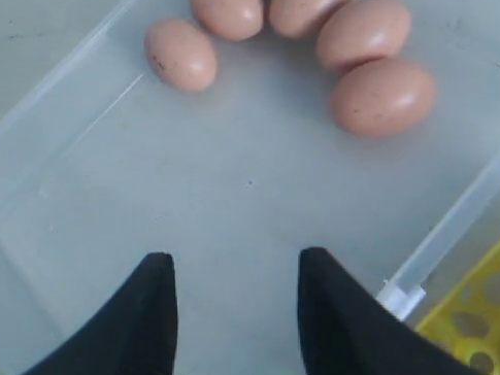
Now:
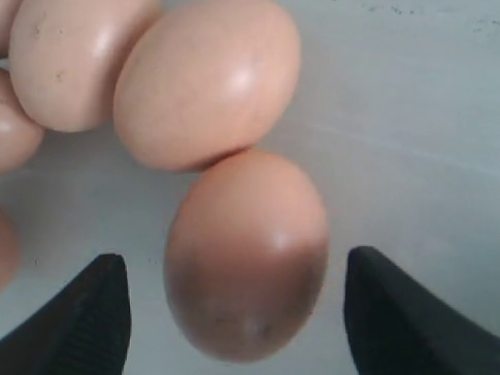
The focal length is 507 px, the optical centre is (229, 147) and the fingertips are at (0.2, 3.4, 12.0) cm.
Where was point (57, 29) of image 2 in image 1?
out of view
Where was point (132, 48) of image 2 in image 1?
[338, 9]
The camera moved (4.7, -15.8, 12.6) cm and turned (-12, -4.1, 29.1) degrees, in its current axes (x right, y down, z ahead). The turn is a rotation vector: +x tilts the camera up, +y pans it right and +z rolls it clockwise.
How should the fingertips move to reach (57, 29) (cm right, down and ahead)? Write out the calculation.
Same point in image 1: out of view, so can't triangulate
Estimated depth ≈ 14.0 cm
Right of the camera = (x - centre x) · depth / focal length = (57 - 229) · 14.0 / 507 = -4.7 cm
Down from the camera = (y - centre y) · depth / focal length = (29 - 147) · 14.0 / 507 = -3.3 cm
Offset = (right, down, depth) - fingertips = (-4.7, -3.3, 14.0) - (0.2, 3.4, 12.0) = (-4.9, -6.7, 2.0) cm
Between the fingers? no
